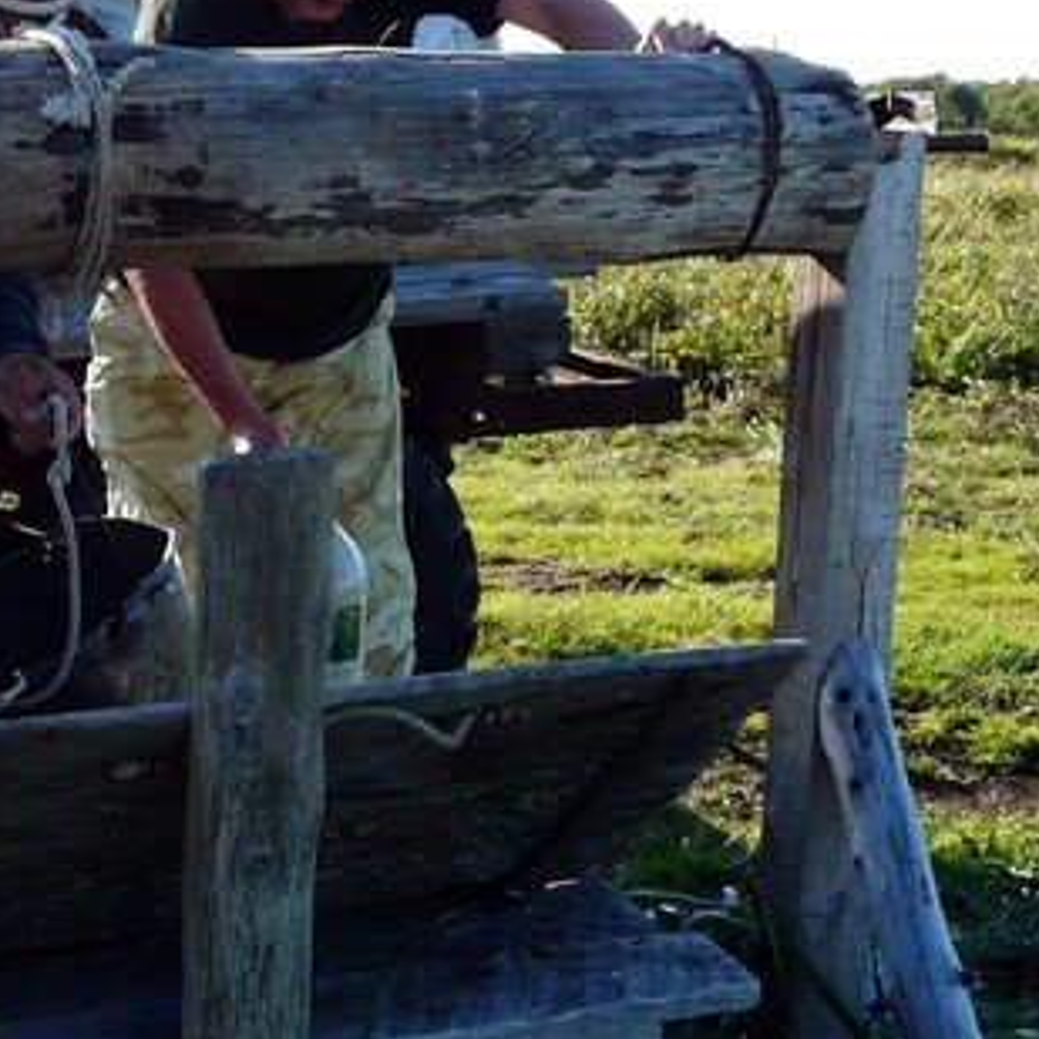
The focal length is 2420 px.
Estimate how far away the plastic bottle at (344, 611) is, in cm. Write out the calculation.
Edges: (345, 530), (342, 681)
True size ~ 25.1 cm
Size in the image = sqrt((345 - 342)**2 + (681 - 530)**2) = 151 px
Distance = focal length * true size / size in the image = 2420 * 25.1 / 151 = 402.3 cm
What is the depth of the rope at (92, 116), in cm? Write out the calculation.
Edges: (52, 23), (91, 287)
True size ~ 31.0 cm
Size in the image = sqrt((91 - 52)**2 + (287 - 23)**2) = 267 px
Distance = focal length * true size / size in the image = 2420 * 31.0 / 267 = 281.0 cm
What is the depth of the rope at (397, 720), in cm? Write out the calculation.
Edges: (333, 718), (466, 734)
True size ~ 16.1 cm
Size in the image = sqrt((466 - 333)**2 + (734 - 718)**2) = 134 px
Distance = focal length * true size / size in the image = 2420 * 16.1 / 134 = 290.8 cm
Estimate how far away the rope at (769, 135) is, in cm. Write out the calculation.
Edges: (723, 39), (748, 254)
True size ~ 28.3 cm
Size in the image = sqrt((748 - 723)**2 + (254 - 39)**2) = 216 px
Distance = focal length * true size / size in the image = 2420 * 28.3 / 216 = 317.1 cm
